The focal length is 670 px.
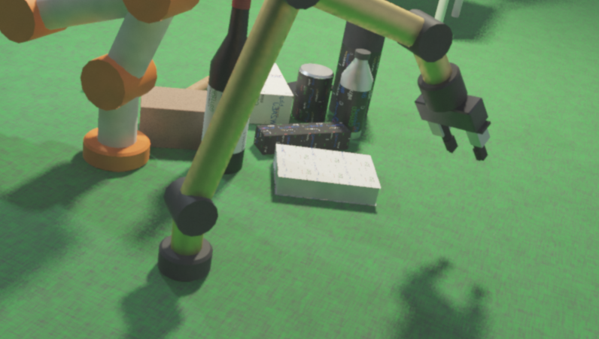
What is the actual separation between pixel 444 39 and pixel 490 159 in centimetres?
56.8

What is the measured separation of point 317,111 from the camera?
1.387m

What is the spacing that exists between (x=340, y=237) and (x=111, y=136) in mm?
405

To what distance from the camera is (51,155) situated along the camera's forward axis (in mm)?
1118

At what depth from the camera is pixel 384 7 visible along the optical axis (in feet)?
2.744

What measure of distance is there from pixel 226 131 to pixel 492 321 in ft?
1.479

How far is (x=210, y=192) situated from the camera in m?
0.850

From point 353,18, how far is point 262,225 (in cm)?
36.9

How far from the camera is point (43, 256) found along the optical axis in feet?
2.916

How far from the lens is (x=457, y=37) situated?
7.270ft

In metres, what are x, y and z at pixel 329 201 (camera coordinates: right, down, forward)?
(0.052, 0.055, 1.138)

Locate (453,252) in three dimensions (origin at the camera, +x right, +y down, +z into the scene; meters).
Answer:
(0.243, 0.132, 1.062)

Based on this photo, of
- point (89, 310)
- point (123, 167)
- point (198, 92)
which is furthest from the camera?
point (198, 92)

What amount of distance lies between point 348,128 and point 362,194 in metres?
0.253

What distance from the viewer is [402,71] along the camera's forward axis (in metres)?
1.812

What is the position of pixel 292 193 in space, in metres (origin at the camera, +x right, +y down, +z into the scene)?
(-0.012, 0.040, 1.130)

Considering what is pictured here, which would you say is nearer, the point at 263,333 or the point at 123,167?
the point at 263,333

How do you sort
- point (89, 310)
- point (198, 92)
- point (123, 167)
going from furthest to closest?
1. point (198, 92)
2. point (123, 167)
3. point (89, 310)

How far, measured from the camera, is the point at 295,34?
1.943 metres

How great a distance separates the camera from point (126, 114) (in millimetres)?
1084

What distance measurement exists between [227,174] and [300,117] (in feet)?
0.951

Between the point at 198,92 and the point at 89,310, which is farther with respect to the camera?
the point at 198,92
